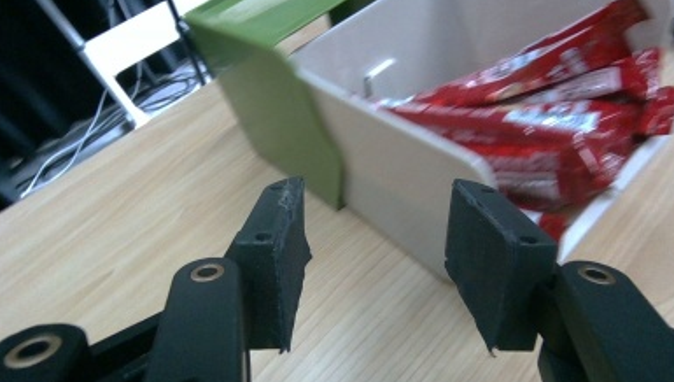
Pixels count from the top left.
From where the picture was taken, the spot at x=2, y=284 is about 323 mm away.
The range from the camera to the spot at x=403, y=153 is 157 mm.
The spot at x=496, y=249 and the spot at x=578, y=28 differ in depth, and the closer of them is the spot at x=496, y=249.
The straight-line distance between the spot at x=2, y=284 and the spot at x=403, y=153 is 365 mm.
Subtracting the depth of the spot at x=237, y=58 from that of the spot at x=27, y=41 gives 1298 mm.
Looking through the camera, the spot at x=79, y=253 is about 325 mm away.
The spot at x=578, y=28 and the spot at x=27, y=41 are 1977 mm apart.
